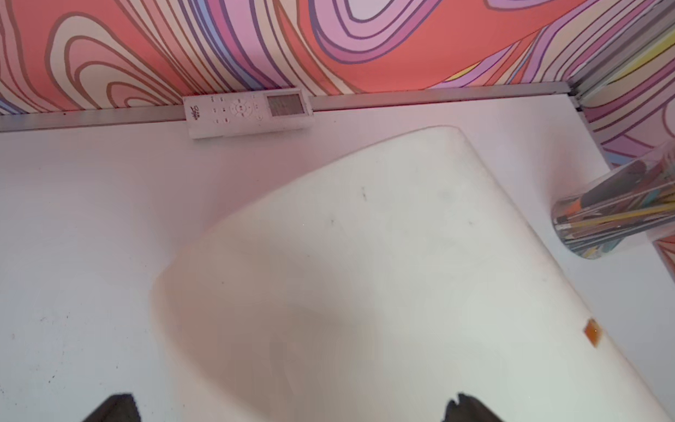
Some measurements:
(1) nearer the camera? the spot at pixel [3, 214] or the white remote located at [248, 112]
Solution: the spot at pixel [3, 214]
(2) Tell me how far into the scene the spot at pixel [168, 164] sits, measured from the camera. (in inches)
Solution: 15.2 inches
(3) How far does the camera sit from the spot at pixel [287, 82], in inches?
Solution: 18.5 inches
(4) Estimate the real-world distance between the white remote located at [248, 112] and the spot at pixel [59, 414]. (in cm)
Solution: 33.1 centimetres
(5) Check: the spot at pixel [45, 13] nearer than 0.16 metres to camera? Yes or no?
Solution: no
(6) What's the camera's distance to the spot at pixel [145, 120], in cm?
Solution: 40.7 centimetres
